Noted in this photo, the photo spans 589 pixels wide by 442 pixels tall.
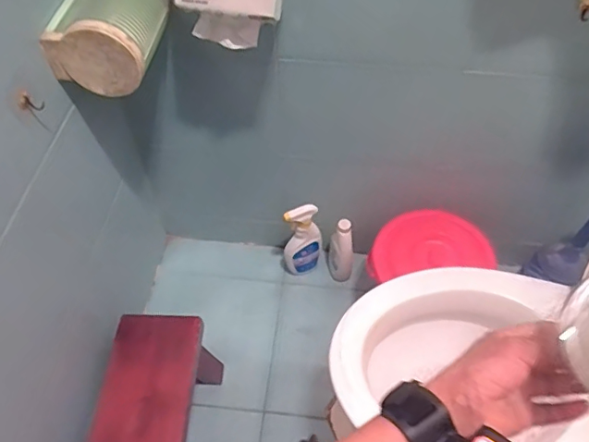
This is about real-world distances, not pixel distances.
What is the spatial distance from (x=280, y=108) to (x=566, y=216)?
27.77 inches

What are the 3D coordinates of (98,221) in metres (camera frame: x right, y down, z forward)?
(-0.397, 0.001, 1.084)

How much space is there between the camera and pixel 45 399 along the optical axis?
2.941 feet

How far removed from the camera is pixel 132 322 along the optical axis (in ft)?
3.607

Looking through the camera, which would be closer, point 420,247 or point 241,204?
point 420,247

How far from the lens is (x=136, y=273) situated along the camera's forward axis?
1306 mm

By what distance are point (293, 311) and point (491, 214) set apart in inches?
21.65

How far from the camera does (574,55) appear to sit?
905 mm

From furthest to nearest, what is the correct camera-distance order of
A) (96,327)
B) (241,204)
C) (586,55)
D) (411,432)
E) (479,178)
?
(241,204)
(479,178)
(96,327)
(586,55)
(411,432)

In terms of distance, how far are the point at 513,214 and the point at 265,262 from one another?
25.33 inches

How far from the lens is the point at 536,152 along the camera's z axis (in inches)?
45.53

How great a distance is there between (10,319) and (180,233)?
0.670m

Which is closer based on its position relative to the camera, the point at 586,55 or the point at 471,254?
the point at 586,55

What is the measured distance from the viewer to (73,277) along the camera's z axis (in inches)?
41.59

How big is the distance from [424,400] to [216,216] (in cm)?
112.7

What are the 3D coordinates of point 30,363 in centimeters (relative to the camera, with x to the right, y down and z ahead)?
(-42.8, 23.2, 87.1)

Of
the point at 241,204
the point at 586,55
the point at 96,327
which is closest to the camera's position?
the point at 586,55

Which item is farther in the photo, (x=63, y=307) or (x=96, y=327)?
(x=96, y=327)

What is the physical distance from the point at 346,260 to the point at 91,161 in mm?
626

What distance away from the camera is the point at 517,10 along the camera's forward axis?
86.3 cm

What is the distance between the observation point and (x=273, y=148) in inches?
48.69

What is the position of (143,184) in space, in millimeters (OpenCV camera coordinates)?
(-365, -88, 1292)

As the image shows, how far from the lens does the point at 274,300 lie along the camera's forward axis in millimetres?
1383
